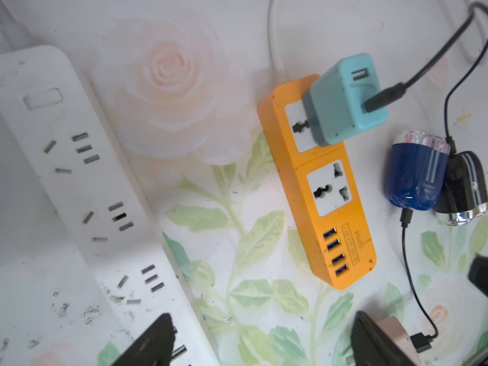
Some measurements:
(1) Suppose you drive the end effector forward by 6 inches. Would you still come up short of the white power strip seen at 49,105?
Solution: no
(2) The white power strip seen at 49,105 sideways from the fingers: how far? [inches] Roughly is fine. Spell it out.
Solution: five inches to the left
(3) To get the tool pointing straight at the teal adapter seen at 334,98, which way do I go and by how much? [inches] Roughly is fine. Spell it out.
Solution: two inches to the right, three inches up
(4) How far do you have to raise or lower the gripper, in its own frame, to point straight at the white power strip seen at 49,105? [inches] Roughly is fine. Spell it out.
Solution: three inches up
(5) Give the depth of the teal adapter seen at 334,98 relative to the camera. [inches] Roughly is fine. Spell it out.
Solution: six inches
